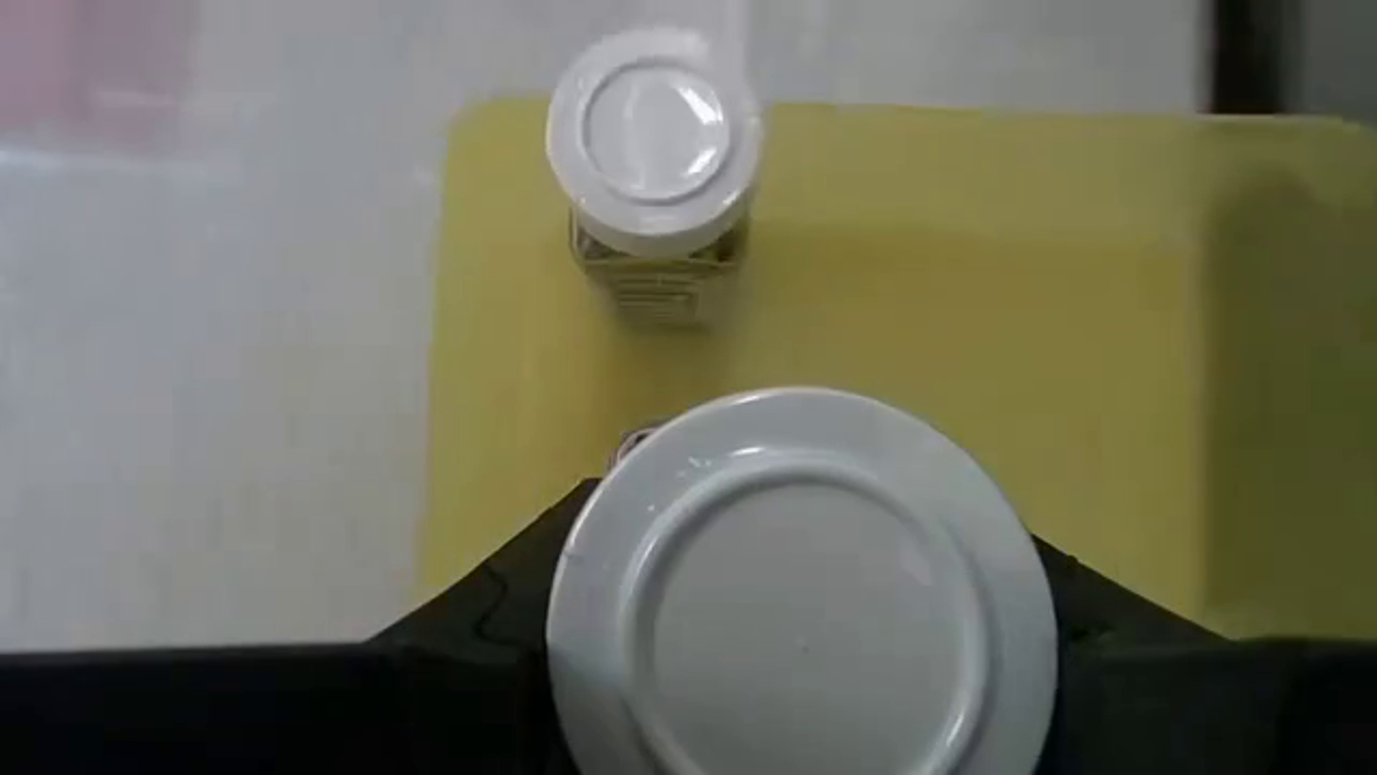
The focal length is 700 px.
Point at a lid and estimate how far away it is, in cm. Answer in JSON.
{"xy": [652, 130], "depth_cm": 14.7}
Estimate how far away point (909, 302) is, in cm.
26.1
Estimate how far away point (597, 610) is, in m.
0.062
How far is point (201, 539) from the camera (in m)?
0.246
